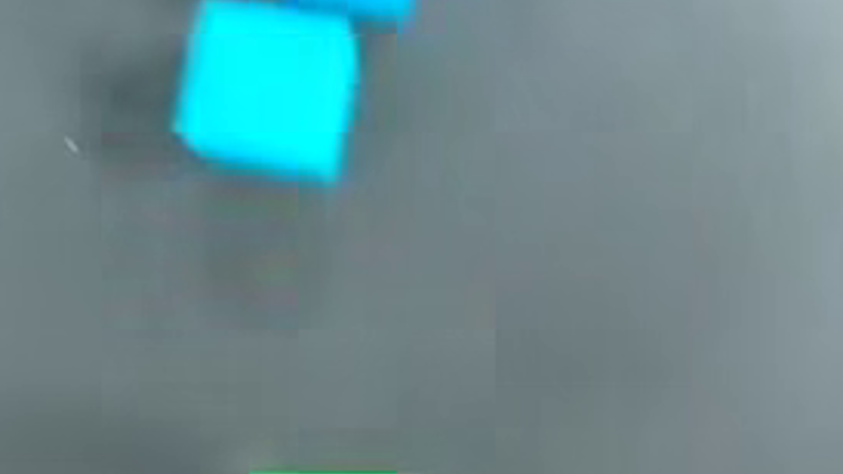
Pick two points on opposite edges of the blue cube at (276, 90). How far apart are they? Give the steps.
True span ≈ 3.5 cm
Edges: (186, 72), (355, 106)
Span in pixels = √((355 - 186)² + (106 - 72)²) = 172 px
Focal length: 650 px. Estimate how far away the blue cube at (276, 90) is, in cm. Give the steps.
Depth = focal length · true span / span in pixels = 650 · 3.5 / 172 = 13.2 cm
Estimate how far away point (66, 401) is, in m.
0.159
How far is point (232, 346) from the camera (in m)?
0.155
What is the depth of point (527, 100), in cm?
14.8
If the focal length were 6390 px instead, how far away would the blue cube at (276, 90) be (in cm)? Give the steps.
Depth = focal length · true span / span in pixels = 6390 · 3.5 / 172 = 130.0 cm
